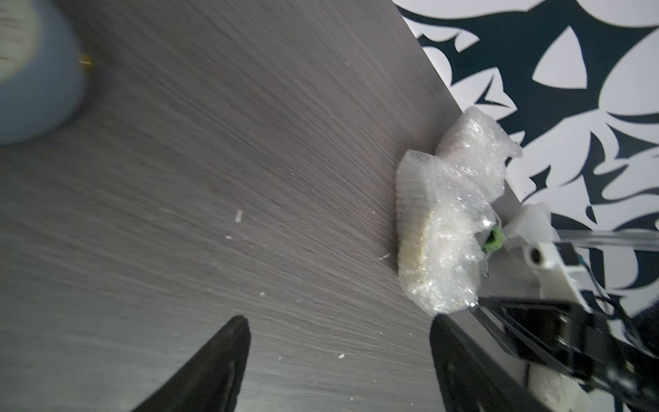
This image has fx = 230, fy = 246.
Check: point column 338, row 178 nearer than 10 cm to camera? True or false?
False.

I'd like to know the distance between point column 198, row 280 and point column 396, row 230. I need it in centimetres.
I get 23.3 cm.

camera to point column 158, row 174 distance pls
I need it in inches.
It's about 6.2 in away.

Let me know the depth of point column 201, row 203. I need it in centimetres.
About 17.4 cm.

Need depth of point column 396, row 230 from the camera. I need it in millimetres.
311 mm, roughly.

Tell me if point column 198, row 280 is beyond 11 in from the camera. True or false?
False.

